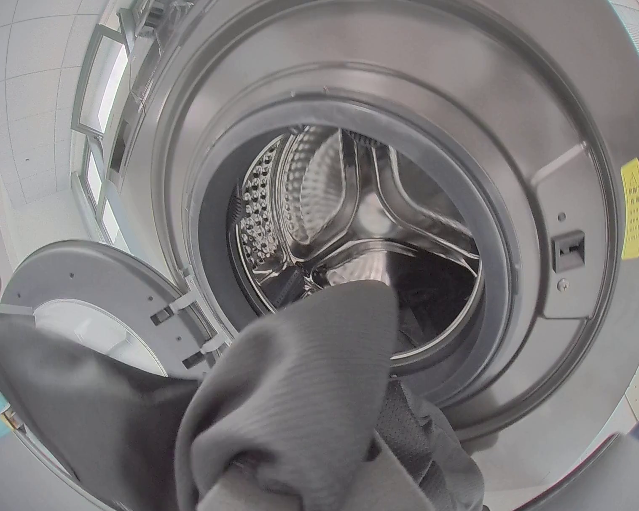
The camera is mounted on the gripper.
Prompt: At what distance from the camera does the point at (x=133, y=297) appear? Tell me briefly.
Response: It's roughly 23.2 cm from the lens.

Prompt: Is the point at (x=496, y=145) farther from the camera than the point at (x=304, y=119), or is it the other way around? Tell me briefly.
Response: The point at (x=304, y=119), it's more distant.

Prompt: The point at (x=139, y=236) is how far from the point at (x=232, y=70)? Tell me briefly.
Response: Around 32.5 cm.

Prompt: Depth to the point at (x=245, y=170), please. Tell me briefly.
Response: Maybe 22.2 cm.

Prompt: Range to the point at (x=299, y=236)? Tell me briefly.
Response: It's about 54.1 cm away.

Prompt: Which is more close to camera, the point at (x=232, y=70) or the point at (x=139, y=236)? Tell me briefly.
Response: It's the point at (x=232, y=70).

Prompt: Find the real distance, not the image one, between the point at (x=245, y=170) and the point at (x=304, y=119). Tell me briefly.
Response: Best guess: 12.5 cm.

